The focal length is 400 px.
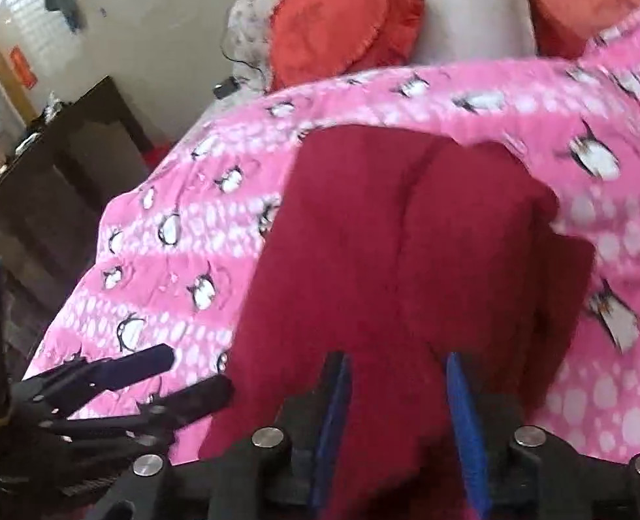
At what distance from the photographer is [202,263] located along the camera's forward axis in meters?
0.431

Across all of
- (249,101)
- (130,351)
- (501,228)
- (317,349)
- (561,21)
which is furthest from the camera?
(249,101)

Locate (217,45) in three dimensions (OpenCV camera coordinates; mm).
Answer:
(-427, -803, 1352)

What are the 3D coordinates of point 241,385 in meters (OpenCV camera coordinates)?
(-0.048, 0.072, 0.224)

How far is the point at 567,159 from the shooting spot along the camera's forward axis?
0.251m

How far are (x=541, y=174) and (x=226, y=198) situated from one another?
32.1 centimetres

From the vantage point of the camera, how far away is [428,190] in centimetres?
21.9

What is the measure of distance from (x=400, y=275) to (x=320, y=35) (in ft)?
2.248

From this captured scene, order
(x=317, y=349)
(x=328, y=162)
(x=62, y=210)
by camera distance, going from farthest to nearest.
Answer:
1. (x=62, y=210)
2. (x=328, y=162)
3. (x=317, y=349)

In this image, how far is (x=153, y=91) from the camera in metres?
1.620

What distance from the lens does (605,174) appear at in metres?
0.230

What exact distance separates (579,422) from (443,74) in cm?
38.0

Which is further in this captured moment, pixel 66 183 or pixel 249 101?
pixel 66 183

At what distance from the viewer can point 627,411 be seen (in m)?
0.164

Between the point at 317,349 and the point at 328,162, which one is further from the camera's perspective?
the point at 328,162

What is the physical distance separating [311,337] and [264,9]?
38.75 inches

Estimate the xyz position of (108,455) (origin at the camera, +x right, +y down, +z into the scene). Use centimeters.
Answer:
(-8.9, 7.6, 13.2)

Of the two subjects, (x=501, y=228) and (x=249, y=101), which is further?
(x=249, y=101)

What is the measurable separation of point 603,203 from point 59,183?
2.720m

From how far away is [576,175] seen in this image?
24.3 cm

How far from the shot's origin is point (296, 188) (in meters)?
0.279

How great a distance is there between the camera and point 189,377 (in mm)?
339
